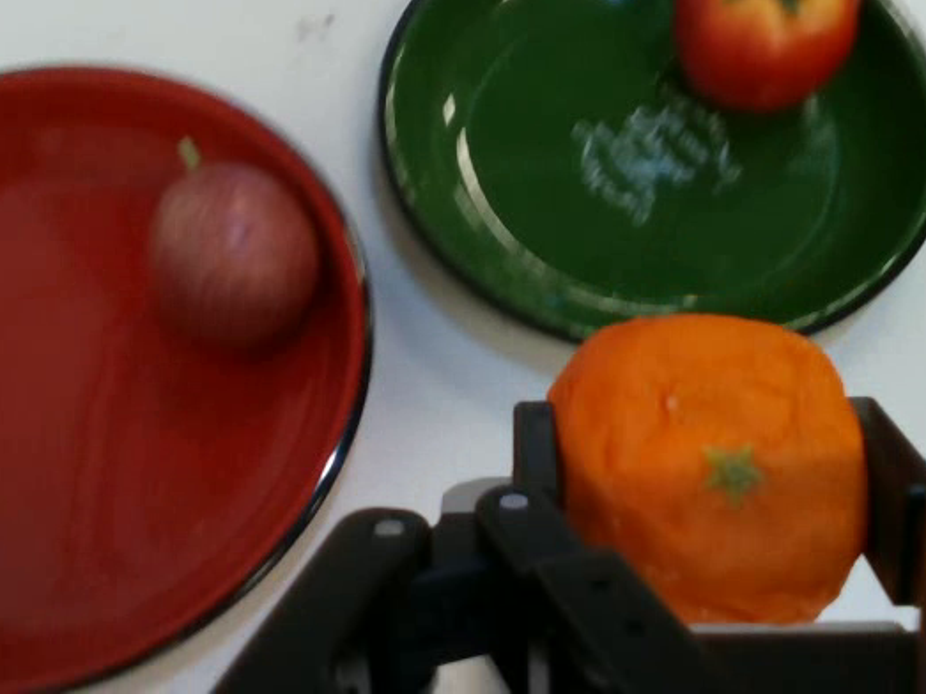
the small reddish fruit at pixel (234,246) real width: 0.059 meters
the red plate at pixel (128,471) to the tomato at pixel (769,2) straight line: 0.295 meters
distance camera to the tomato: 0.409 meters
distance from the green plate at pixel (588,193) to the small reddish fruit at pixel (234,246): 0.147 meters
